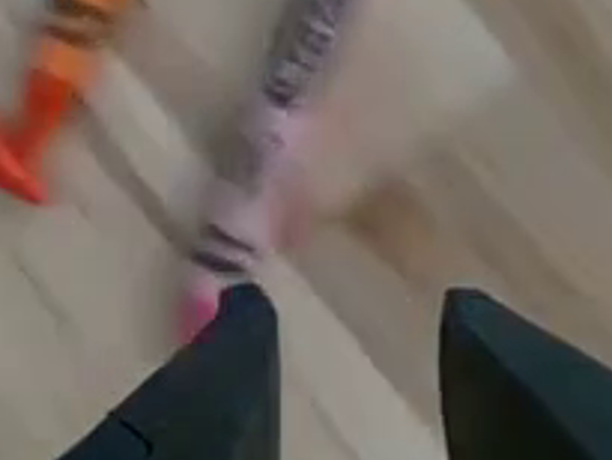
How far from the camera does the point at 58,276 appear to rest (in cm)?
15.0

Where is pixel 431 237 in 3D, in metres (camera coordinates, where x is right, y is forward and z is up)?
(0.018, 0.143, -0.001)

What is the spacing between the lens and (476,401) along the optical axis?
0.092m

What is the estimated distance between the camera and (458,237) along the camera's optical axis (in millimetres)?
142

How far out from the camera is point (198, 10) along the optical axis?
0.460ft

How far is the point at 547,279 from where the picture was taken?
5.59 inches

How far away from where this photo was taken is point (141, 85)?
14.3cm

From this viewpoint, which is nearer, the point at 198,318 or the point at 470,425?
the point at 470,425

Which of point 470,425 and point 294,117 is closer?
point 470,425

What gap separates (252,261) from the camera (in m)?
0.146

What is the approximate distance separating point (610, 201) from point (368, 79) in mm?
39

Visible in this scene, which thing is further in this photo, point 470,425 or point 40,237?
point 40,237

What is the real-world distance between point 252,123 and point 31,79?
3.3cm

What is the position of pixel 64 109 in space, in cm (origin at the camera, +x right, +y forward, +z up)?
(-3.6, 14.1, 1.8)

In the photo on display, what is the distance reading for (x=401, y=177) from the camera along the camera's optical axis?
14.2 centimetres

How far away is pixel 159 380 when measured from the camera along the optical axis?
0.080m

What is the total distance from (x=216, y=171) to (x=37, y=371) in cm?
4.4

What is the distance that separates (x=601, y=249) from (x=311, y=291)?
0.042 meters

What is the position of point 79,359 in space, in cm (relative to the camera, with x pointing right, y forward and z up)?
(-3.6, 15.2, -2.0)

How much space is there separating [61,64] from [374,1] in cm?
4.6
